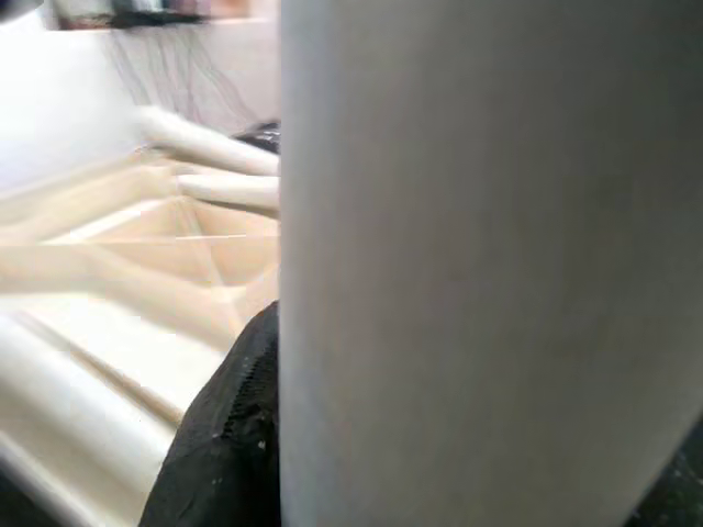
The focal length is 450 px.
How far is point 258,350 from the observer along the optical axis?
0.227 feet

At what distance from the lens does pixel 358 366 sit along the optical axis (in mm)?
59

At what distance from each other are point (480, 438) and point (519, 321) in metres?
0.018

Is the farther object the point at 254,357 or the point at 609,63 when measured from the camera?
the point at 254,357

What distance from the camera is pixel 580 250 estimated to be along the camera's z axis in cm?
5.0

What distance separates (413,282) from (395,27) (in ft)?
0.095

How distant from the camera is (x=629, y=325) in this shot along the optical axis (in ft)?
0.176

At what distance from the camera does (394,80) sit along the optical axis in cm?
5.0

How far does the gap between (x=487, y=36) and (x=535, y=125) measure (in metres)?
0.011

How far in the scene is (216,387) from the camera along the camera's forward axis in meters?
0.067

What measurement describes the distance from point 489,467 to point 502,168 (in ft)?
0.132

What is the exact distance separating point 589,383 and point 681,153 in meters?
0.029

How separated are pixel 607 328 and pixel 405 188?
3.0 cm

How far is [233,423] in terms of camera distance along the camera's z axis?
0.062m

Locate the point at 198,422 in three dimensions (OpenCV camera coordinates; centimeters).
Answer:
(-2.2, 2.3, 6.3)

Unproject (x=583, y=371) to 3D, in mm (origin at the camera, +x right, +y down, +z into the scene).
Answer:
(29, 14, 55)

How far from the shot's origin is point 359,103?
53 millimetres

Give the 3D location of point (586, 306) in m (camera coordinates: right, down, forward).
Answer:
(0.028, 0.006, 0.053)

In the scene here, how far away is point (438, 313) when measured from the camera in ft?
0.179
